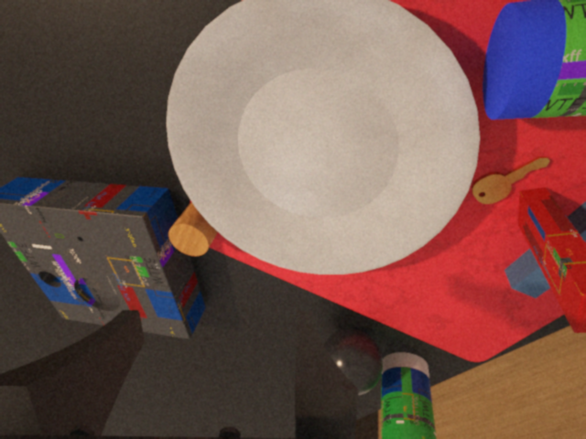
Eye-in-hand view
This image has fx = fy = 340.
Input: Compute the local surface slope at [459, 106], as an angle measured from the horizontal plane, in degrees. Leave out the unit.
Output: 29
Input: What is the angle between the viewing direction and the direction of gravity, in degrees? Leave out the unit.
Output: 39
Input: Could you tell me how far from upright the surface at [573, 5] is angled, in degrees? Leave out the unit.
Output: 25
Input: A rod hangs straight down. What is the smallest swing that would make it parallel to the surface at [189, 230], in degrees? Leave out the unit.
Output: 88
